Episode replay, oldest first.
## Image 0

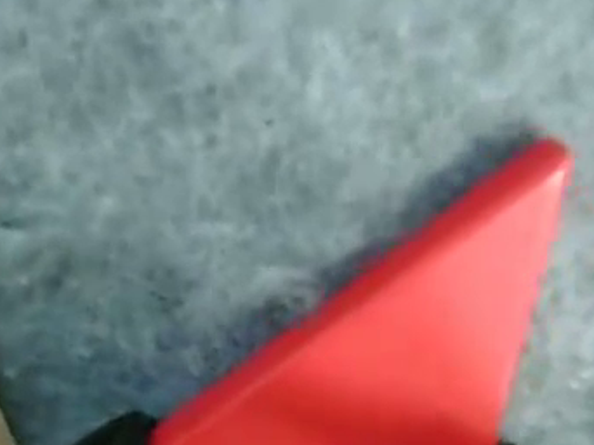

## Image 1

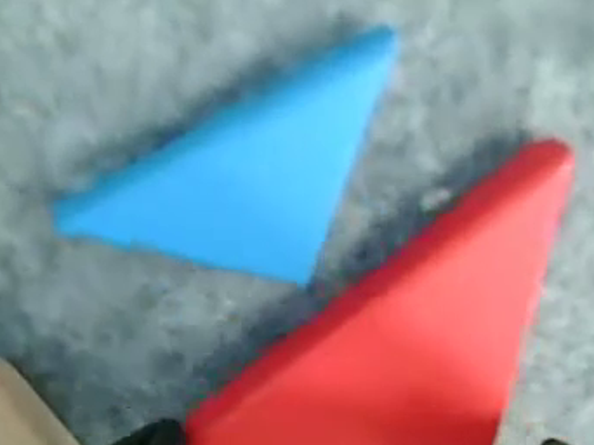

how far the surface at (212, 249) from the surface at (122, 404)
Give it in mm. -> 35 millimeters
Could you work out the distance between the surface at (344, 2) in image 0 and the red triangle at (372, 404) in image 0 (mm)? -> 50 millimeters
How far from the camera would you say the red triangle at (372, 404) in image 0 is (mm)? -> 104 millimeters
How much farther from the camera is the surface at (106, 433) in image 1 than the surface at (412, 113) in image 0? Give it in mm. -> 23 millimeters
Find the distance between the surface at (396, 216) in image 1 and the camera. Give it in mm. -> 113 millimeters
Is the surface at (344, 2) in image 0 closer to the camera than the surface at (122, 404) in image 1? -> yes
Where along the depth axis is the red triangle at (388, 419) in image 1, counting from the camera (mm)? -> 112 millimeters
